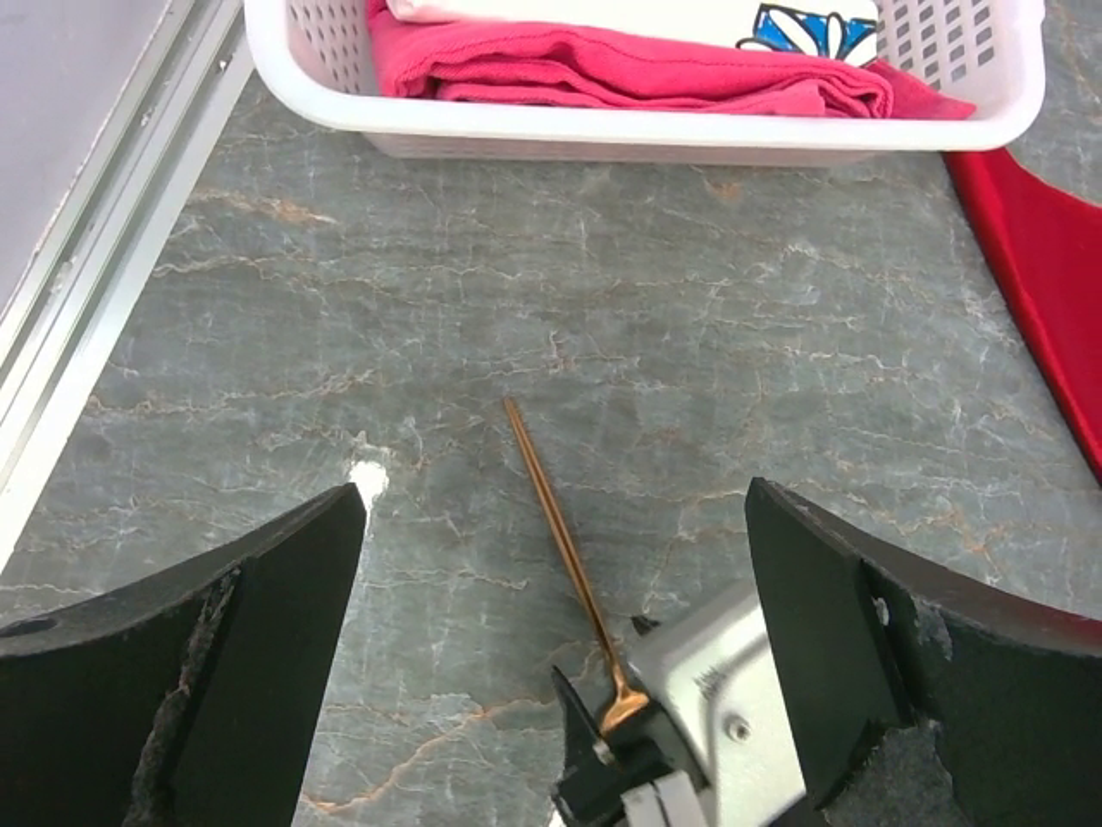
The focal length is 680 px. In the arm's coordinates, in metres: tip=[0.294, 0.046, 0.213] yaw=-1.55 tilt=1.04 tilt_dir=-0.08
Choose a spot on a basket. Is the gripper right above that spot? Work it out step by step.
Basket: pixel (977, 50)
Going straight down, the gripper lands at: (487, 511)
Error right in the image ≈ 0.227 m
Error up in the image ≈ 0.220 m
Image right, in the arm's axes = (cos(yaw), sin(yaw)) = (cos(-1.55), sin(-1.55)) = (0.021, -1.000)
Image up, in the arm's axes = (-sin(yaw), cos(yaw)) = (1.000, 0.021)
Move = error right · image right + error up · image up = 0.227 · (0.021, -1.000) + 0.220 · (1.000, 0.021) = (0.225, -0.222) m
Goal = tip + move = (0.294, 0.046) + (0.225, -0.222) = (0.519, -0.176) m
Length of the move = √(0.225² + (-0.222)²) = 0.316 m
Lined up (within 0.02 m)? 0.316 ≥ 0.02, so no
